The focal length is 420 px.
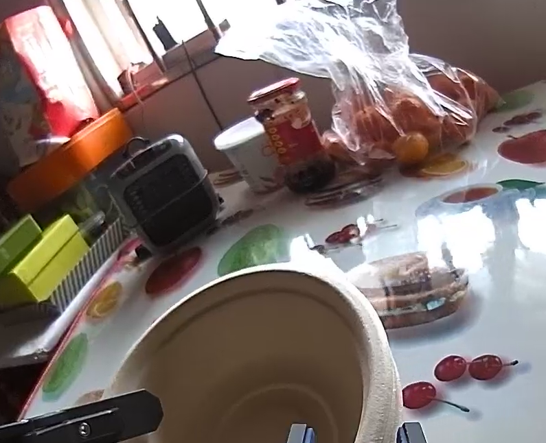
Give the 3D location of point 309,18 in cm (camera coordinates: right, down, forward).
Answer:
(3.6, -27.8, 52.4)

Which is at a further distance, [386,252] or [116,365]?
[116,365]

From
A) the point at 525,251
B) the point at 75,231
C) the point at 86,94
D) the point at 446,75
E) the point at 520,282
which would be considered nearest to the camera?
the point at 520,282

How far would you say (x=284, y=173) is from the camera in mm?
530

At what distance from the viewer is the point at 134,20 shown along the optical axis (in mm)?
777

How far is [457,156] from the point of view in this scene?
44.1 cm

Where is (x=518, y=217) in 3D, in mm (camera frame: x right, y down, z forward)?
(196, -12, 303)

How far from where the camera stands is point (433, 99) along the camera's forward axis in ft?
1.476

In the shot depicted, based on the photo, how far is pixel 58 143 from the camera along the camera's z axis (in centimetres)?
74.2

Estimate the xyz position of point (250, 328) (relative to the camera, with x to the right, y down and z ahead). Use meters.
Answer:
(-0.011, 0.048, 0.185)

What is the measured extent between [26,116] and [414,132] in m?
0.739

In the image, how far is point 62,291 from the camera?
2.063 ft

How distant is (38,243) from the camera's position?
0.657 metres

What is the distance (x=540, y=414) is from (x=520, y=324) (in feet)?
0.215

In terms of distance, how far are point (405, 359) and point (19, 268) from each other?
629 millimetres

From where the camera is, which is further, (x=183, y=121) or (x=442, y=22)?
(x=183, y=121)

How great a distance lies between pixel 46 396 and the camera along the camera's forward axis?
419 millimetres

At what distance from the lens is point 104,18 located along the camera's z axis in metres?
0.875

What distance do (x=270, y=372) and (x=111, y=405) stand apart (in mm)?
73

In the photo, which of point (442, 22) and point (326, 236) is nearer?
point (326, 236)

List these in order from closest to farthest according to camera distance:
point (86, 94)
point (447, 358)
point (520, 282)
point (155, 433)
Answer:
point (155, 433), point (447, 358), point (520, 282), point (86, 94)

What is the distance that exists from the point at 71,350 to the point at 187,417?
37.1cm

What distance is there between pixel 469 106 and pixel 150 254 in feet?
1.533
